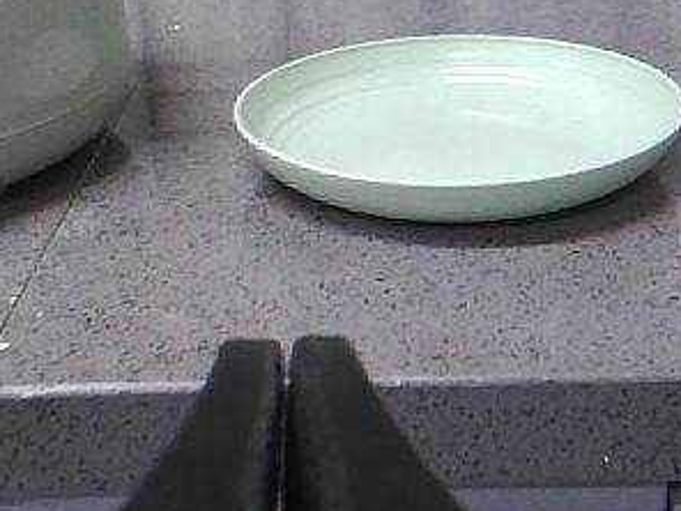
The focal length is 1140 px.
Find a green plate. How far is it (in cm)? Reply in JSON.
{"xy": [442, 127], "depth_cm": 52.9}
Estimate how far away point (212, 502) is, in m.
0.084
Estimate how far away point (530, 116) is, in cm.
53.0
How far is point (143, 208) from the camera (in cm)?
48.6
